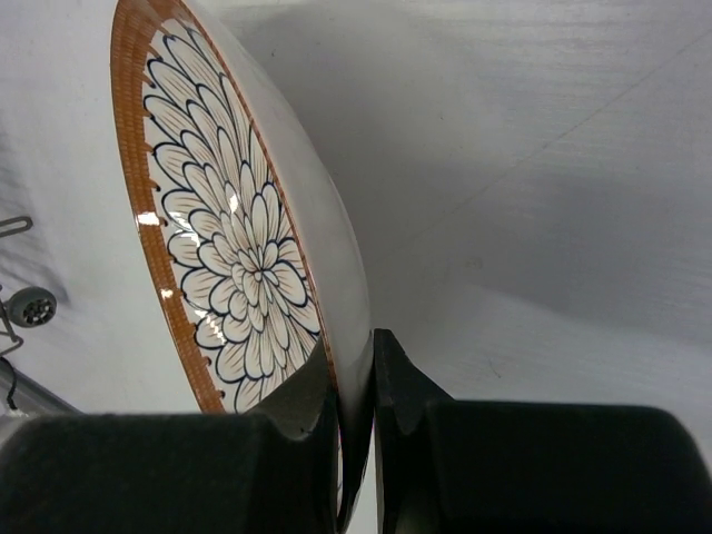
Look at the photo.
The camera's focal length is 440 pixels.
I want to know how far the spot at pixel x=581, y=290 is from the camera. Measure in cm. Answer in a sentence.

The estimated depth of the spot at pixel x=581, y=290 from the camera is 14.5 cm.

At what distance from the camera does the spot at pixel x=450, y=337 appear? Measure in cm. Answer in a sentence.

From where the picture was taken, the spot at pixel x=450, y=337 is about 18.1 cm away.

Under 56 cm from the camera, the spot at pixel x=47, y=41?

yes

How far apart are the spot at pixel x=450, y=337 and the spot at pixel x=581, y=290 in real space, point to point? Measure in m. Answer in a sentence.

The direct distance between the spot at pixel x=450, y=337 and the spot at pixel x=581, y=290 works out to 0.055 m.

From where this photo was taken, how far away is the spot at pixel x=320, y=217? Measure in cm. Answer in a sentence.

From the lens, the spot at pixel x=320, y=217 is about 10.0 cm away.

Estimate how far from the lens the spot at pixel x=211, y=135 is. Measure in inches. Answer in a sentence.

The spot at pixel x=211, y=135 sits 7.0 in from the camera.

